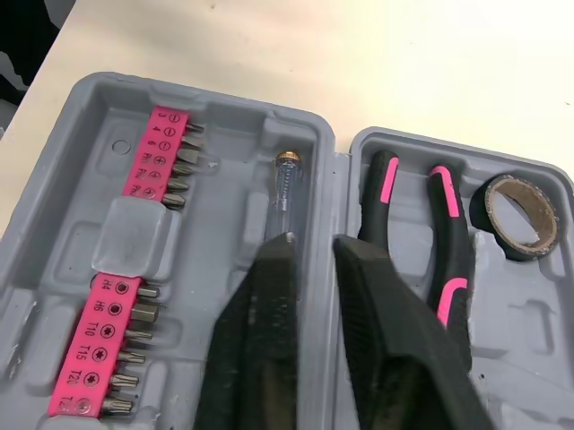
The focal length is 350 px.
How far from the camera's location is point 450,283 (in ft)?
0.494

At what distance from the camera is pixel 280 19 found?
8.44 inches

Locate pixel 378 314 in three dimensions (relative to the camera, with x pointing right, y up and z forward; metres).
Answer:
(0.016, -0.018, 0.064)

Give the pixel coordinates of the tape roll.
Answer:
(520, 216)

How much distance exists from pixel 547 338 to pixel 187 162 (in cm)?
18.0

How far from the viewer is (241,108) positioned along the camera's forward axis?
0.165m

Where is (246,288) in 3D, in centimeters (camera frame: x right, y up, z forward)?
(-0.9, -1.5, 7.3)

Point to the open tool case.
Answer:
(234,102)

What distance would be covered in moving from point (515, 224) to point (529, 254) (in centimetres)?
1.7

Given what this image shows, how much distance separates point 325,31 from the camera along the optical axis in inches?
8.49

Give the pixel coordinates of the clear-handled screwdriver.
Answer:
(281, 192)

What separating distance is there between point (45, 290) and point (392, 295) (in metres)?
0.131

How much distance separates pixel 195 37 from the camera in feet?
0.653

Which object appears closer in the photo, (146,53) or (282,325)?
(282,325)

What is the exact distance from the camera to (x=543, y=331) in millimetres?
157

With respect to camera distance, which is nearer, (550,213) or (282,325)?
(282,325)

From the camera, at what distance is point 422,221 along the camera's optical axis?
168 millimetres

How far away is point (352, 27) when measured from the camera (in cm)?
22.1

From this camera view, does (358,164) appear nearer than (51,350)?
No

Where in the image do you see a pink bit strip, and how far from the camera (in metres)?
(157, 161), 0.153 metres

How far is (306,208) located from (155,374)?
87mm
